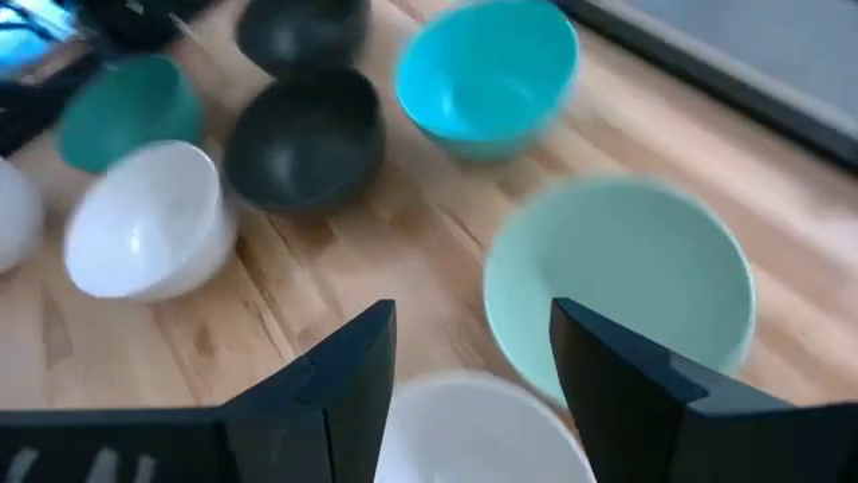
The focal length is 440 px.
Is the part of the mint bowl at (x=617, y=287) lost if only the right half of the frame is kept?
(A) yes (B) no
B
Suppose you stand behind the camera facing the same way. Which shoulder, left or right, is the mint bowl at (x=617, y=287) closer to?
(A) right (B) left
A
